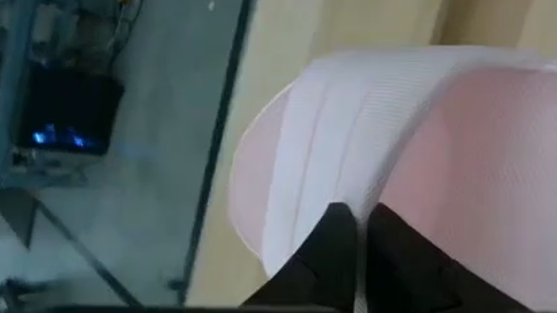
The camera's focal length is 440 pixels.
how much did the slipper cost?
can't tell from the photo
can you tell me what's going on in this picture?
black gripper fingers are at the white strap of a pink slipper on a pale tabletop, with a grey floor and some dark equipment blurred off to the left.
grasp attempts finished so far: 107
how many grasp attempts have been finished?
107 grasp attempts have been finished so far.
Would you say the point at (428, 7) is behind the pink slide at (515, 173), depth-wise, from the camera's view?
Yes
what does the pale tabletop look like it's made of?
light wood, it seems
